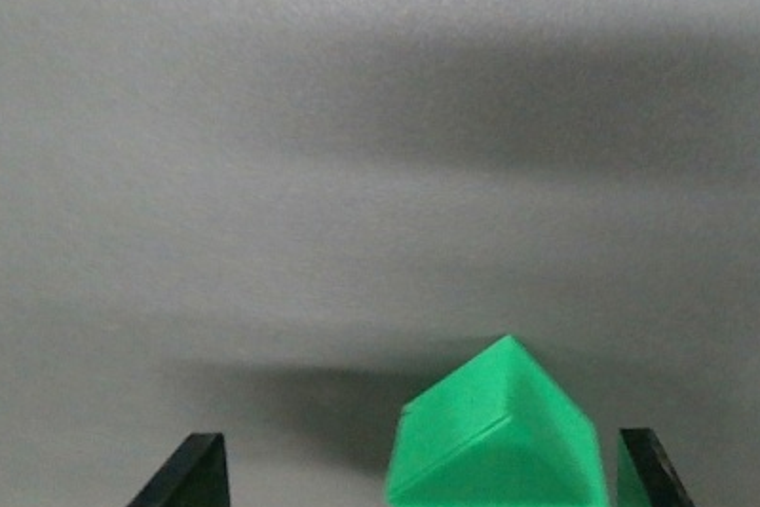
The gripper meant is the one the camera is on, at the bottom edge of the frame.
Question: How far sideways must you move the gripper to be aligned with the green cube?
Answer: Right 1.5 cm

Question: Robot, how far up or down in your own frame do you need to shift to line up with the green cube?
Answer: Up 1.0 cm

